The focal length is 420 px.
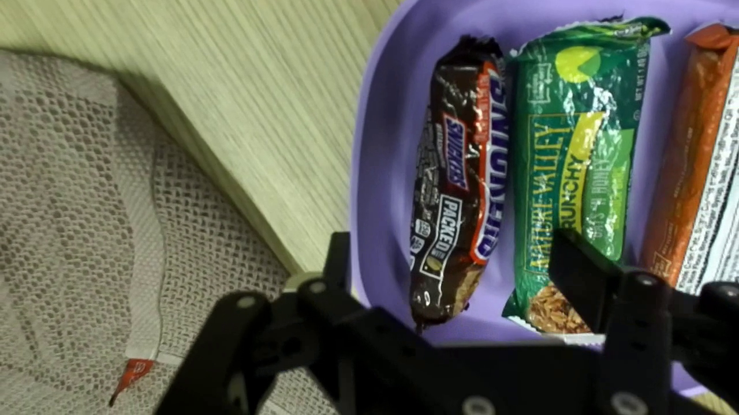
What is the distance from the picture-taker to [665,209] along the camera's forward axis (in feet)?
0.536

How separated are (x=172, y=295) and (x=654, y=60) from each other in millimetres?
252

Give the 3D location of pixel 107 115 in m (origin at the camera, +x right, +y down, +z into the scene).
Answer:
(-0.127, -0.042, 0.202)

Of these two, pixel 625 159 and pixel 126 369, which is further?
pixel 126 369

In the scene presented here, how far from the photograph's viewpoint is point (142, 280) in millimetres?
225

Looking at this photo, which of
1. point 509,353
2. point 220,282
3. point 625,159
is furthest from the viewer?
point 220,282

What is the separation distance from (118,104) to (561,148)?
0.600 feet

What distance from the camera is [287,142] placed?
0.651 feet

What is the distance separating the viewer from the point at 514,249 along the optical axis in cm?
20.1

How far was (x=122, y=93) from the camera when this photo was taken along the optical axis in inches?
7.34

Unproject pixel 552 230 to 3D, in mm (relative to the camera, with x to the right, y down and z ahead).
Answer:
(71, 11, 168)

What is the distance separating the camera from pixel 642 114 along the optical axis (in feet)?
0.564

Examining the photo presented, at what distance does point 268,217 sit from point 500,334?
0.133m

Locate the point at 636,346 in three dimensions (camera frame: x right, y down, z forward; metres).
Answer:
(0.053, 0.029, 0.084)

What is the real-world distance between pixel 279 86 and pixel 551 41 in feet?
0.369

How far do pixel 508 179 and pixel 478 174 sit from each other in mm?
25

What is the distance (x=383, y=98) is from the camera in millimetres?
168

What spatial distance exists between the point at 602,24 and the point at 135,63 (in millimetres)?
195

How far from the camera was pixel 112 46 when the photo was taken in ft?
0.629

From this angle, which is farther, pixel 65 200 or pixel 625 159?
pixel 65 200

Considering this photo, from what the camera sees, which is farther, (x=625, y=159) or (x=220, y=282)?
(x=220, y=282)

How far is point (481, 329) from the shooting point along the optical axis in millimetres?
215

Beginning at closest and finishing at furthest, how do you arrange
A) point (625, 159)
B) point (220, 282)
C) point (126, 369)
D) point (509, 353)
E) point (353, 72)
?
point (509, 353) < point (625, 159) < point (353, 72) < point (220, 282) < point (126, 369)
